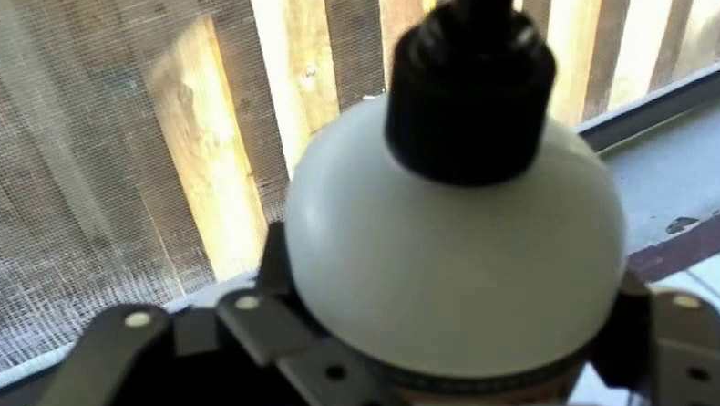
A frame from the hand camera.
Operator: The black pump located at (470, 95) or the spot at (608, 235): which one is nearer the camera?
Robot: The black pump located at (470, 95)
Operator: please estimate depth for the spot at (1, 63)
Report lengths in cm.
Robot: About 21.0cm
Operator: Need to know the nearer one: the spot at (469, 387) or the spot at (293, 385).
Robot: The spot at (293, 385)
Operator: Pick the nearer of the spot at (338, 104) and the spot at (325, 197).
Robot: The spot at (325, 197)
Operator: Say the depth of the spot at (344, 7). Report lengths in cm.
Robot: About 26.4cm
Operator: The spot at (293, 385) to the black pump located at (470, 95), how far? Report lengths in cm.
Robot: About 5.1cm
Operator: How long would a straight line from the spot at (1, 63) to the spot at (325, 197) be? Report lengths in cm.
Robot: About 14.7cm
